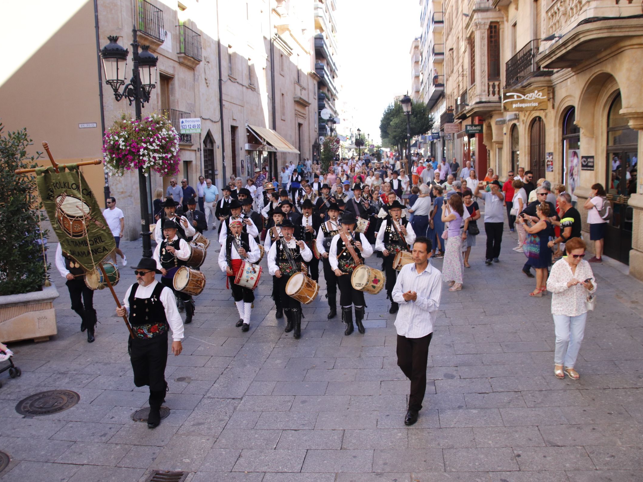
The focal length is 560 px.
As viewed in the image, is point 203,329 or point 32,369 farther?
point 203,329

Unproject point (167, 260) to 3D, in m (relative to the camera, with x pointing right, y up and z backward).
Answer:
(-2.49, -0.32, -9.19)

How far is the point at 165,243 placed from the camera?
9092 mm

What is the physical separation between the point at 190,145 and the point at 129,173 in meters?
4.46

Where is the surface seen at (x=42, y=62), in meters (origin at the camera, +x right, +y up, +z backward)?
(-8.52, 5.45, -17.38)

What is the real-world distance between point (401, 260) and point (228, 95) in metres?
20.9

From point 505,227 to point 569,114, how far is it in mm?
4727

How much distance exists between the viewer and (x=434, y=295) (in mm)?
5452

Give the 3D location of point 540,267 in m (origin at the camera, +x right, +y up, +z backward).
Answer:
(3.88, -0.47, -9.90)

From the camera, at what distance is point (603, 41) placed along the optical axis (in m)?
10.6

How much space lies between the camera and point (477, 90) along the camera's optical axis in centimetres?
2452

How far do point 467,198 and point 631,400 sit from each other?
6.98 metres

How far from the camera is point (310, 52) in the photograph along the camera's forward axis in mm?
51883

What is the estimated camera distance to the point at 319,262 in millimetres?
12028

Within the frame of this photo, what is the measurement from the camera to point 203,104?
23920 millimetres

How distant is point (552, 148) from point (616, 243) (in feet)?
16.3

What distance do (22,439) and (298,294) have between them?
12.3ft

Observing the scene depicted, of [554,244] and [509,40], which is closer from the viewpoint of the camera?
[554,244]

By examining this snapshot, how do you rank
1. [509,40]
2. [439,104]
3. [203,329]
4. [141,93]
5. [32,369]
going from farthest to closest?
[439,104]
[509,40]
[141,93]
[203,329]
[32,369]

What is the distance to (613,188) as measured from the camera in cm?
1232

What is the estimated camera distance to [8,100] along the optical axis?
1756 centimetres

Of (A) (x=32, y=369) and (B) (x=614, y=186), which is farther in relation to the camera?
(B) (x=614, y=186)

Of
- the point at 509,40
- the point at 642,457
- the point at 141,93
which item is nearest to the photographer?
the point at 642,457
